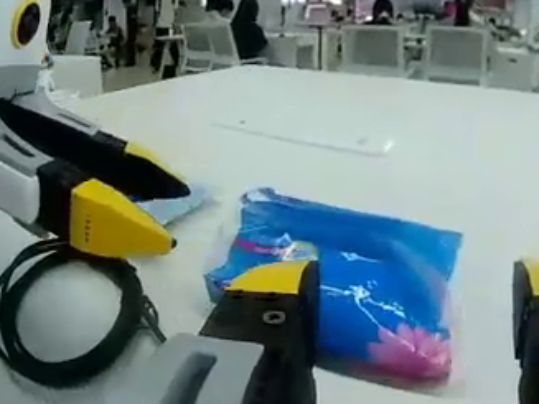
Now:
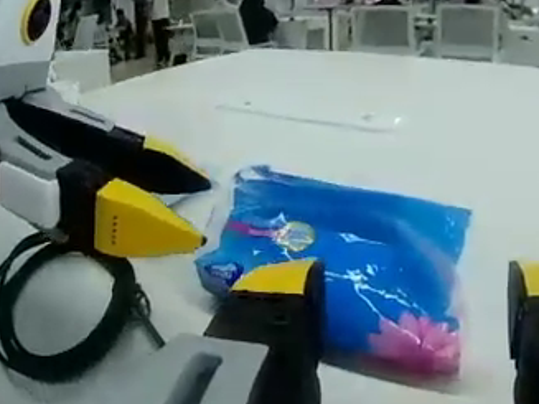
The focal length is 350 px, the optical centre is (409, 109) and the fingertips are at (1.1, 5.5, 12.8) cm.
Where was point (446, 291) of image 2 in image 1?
[437, 305]
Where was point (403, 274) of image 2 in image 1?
[399, 289]
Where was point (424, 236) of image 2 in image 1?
[418, 255]
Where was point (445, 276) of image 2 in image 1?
[437, 291]
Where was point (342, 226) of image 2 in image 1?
[343, 246]
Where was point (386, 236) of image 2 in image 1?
[383, 255]
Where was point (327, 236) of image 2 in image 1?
[329, 255]
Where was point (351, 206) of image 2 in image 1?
[352, 228]
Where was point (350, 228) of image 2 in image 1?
[351, 247]
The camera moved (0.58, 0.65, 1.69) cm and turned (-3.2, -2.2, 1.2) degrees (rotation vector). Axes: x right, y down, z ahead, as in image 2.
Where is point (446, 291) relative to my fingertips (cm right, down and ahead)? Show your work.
Same point in image 1: (437, 305)
Lens distortion: too large to triangulate
Depth ≈ 13.2 cm
Right of the camera ≈ 1.5 cm
Down from the camera ≈ 7.6 cm
From the fingertips = (right, down, depth) − fingertips = (1.5, 7.6, 13.2) − (1.1, 5.5, 12.8) = (0.4, 2.1, 0.4) cm
Between the fingers? no
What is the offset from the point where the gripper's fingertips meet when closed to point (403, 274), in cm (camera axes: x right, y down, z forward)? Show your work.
Same point in image 1: (399, 289)
Lens distortion: noticeable, but triangulation still works here
With the camera's turn undone = (399, 289) rotated by (3.2, 2.2, -1.2) degrees = (416, 265)
Parallax in x = 416 − 403 = 13 px
Pixels from centre = 416 − 409 = 7 px
Depth = (focal length × move right − pixels from centre × move ahead) ÷ parallax = (350 × 0.58 − 7 × 1.69) ÷ 13 = (203 − 11.83) ÷ 13 = 191.17 ÷ 13 = 14.7 cm
Right of the camera ≈ -0.3 cm
Down from the camera ≈ 7.5 cm
From the fingertips = (right, down, depth) − fingertips = (-0.3, 7.5, 14.7) − (1.1, 5.5, 12.8) = (-1.4, 2.0, 1.9) cm
Between the fingers? no
